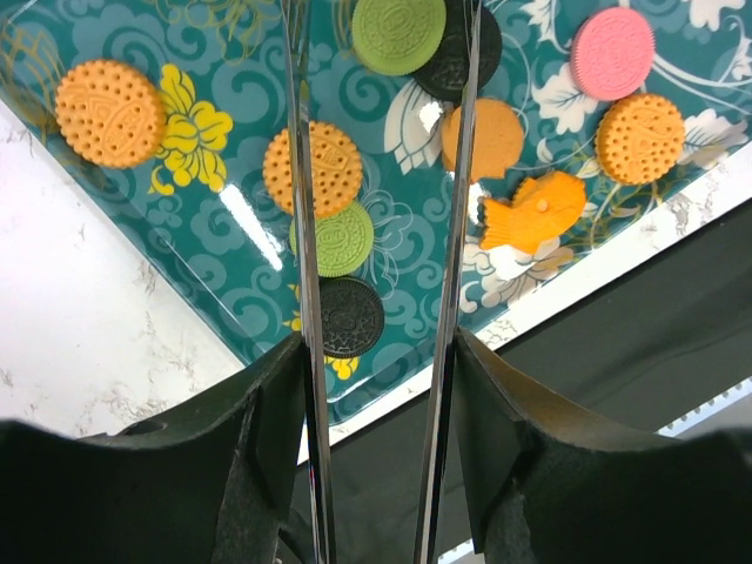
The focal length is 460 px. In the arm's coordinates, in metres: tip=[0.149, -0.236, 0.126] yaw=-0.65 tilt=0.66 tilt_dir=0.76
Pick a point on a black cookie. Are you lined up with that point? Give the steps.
Black cookie: pixel (350, 304)
Spot straight below the gripper: (356, 274)
Error right in the image: about -0.003 m
Error up in the image: about -0.016 m
Image right, in the arm's axes = (cos(yaw), sin(yaw)) = (cos(-0.65), sin(-0.65)) = (0.796, -0.605)
Image up, in the arm's axes = (-sin(yaw), cos(yaw)) = (0.605, 0.796)
Move = error right * image right + error up * image up = -0.003 * (0.796, -0.605) + (-0.016) * (0.605, 0.796) = (-0.012, -0.011) m
Goal = tip + move = (0.149, -0.236) + (-0.012, -0.011) = (0.137, -0.247) m
Length of the move = sqrt((-0.012)^2 + (-0.011)^2) = 0.016 m
Lined up (within 0.02 m)? 0.016 < 0.02, so yes
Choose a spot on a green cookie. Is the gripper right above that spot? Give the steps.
Green cookie: pixel (343, 234)
Spot straight below the gripper: (356, 274)
Error right in the image: about -0.006 m
Error up in the image: about 0.022 m
Image right, in the arm's axes = (cos(yaw), sin(yaw)) = (cos(-0.65), sin(-0.65)) = (0.796, -0.605)
Image up, in the arm's axes = (-sin(yaw), cos(yaw)) = (0.605, 0.796)
Move = error right * image right + error up * image up = -0.006 * (0.796, -0.605) + 0.022 * (0.605, 0.796) = (0.009, 0.021) m
Goal = tip + move = (0.149, -0.236) + (0.009, 0.021) = (0.158, -0.215) m
Length of the move = sqrt(0.009^2 + 0.021^2) = 0.023 m
Lined up (within 0.02 m)? 0.023 >= 0.02, so no
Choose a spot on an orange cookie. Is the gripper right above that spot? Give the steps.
Orange cookie: pixel (640, 132)
Spot straight below the gripper: (356, 274)
Error right in the image: about 0.154 m
Error up in the image: about 0.075 m
Image right, in the arm's axes = (cos(yaw), sin(yaw)) = (cos(-0.65), sin(-0.65)) = (0.796, -0.605)
Image up, in the arm's axes = (-sin(yaw), cos(yaw)) = (0.605, 0.796)
Move = error right * image right + error up * image up = 0.154 * (0.796, -0.605) + 0.075 * (0.605, 0.796) = (0.168, -0.033) m
Goal = tip + move = (0.149, -0.236) + (0.168, -0.033) = (0.317, -0.269) m
Length of the move = sqrt(0.168^2 + (-0.033)^2) = 0.171 m
Lined up (within 0.02 m)? 0.171 >= 0.02, so no
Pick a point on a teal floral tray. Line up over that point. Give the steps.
Teal floral tray: pixel (194, 208)
Spot straight below the gripper: (356, 274)
Error right in the image: about -0.083 m
Error up in the image: about 0.036 m
Image right, in the arm's axes = (cos(yaw), sin(yaw)) = (cos(-0.65), sin(-0.65)) = (0.796, -0.605)
Image up, in the arm's axes = (-sin(yaw), cos(yaw)) = (0.605, 0.796)
Move = error right * image right + error up * image up = -0.083 * (0.796, -0.605) + 0.036 * (0.605, 0.796) = (-0.044, 0.079) m
Goal = tip + move = (0.149, -0.236) + (-0.044, 0.079) = (0.105, -0.157) m
Length of the move = sqrt((-0.044)^2 + 0.079^2) = 0.090 m
Already lined up (within 0.02 m)? 0.090 >= 0.02, so no
